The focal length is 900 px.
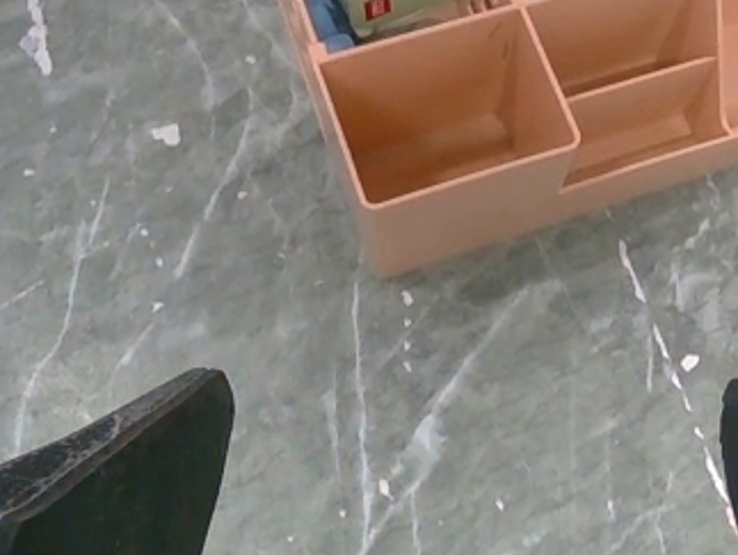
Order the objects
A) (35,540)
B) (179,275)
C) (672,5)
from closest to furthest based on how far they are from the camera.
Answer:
(35,540)
(672,5)
(179,275)

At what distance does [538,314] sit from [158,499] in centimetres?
29.1

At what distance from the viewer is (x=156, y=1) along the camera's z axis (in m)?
0.448

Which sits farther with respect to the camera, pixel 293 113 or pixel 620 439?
pixel 293 113

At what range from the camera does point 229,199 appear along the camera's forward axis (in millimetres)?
416

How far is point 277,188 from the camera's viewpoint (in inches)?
16.40

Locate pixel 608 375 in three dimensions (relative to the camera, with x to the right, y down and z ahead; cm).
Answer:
(10.5, 4.3, 38.3)

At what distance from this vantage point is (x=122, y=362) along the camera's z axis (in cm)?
39.6

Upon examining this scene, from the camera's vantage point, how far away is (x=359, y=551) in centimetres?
36.8

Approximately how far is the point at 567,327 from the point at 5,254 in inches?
9.81

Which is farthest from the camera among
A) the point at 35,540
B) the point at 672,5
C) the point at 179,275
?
the point at 179,275

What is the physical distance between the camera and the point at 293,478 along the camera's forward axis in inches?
14.88

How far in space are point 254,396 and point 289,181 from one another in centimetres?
9.9

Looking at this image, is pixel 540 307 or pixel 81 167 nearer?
pixel 540 307

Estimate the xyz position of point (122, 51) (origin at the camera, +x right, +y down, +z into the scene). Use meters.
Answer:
(-0.115, -0.107, 0.440)

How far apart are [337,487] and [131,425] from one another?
0.267 m

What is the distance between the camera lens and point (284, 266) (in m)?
0.406

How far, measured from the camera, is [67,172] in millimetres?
423

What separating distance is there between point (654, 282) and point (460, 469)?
0.122 m

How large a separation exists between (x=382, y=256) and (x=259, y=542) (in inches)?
4.99

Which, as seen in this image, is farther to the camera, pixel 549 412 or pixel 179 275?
pixel 179 275

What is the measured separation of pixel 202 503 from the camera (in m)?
0.140

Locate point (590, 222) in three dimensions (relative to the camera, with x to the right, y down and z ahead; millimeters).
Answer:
(102, -25, 405)
